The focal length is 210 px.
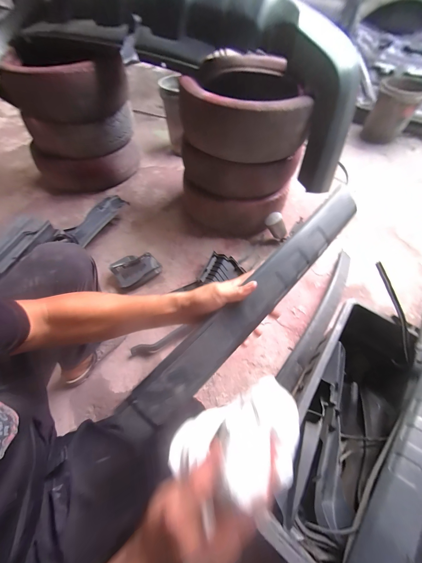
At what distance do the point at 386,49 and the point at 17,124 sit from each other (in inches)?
114.30

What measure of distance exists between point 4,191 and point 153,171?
2.880 feet

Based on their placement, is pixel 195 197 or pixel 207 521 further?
pixel 195 197

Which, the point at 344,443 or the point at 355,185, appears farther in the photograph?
the point at 355,185

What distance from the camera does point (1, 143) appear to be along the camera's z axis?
1.62 meters

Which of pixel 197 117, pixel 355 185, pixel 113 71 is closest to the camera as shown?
pixel 197 117

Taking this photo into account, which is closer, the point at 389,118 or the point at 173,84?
the point at 173,84

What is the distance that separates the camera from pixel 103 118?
1002 millimetres

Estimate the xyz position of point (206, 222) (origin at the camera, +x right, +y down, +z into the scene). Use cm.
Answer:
(-2.4, -29.0, 102.5)

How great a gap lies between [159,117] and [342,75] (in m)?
1.58

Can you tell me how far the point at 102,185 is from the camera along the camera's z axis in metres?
1.25

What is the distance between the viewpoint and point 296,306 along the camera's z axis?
2.835 feet

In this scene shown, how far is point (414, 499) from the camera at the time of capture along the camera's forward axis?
369mm

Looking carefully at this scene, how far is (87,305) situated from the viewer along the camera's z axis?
13.61 inches

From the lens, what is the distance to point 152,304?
1.184ft

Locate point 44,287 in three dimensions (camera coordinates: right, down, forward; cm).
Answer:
(-32.3, 1.1, 40.6)

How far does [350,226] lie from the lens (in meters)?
1.04

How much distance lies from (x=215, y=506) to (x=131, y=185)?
1458mm

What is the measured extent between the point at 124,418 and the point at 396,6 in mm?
2873

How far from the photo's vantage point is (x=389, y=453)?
0.43 m

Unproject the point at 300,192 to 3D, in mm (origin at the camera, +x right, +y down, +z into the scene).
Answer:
(529, -527, 1242)

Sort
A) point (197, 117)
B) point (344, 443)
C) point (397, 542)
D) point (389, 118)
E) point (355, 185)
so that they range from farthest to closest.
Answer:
point (389, 118), point (355, 185), point (197, 117), point (344, 443), point (397, 542)

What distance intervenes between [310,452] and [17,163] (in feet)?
7.00
